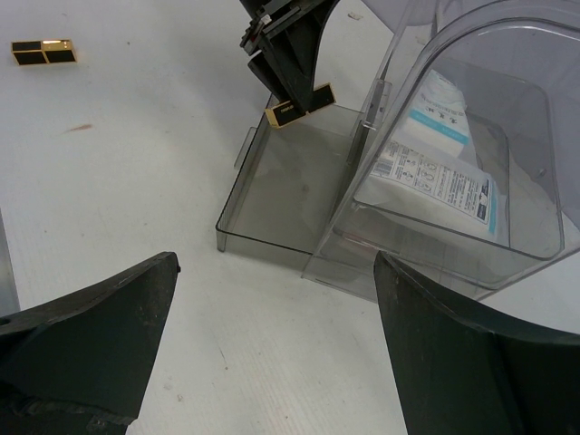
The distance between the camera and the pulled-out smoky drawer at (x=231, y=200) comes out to 16.9 inches.
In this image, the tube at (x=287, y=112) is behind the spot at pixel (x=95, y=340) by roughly 12.1 inches.
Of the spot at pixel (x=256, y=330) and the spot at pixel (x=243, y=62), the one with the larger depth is the spot at pixel (x=243, y=62).
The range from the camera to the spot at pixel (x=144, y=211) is 16.3 inches.
